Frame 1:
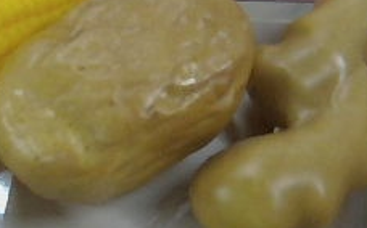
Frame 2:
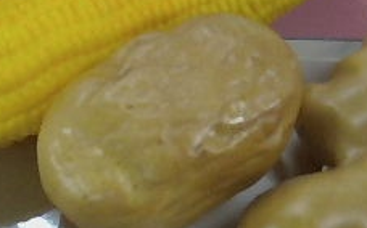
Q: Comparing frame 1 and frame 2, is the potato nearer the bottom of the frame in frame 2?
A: Yes.
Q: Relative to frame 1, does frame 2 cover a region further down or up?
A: Up.
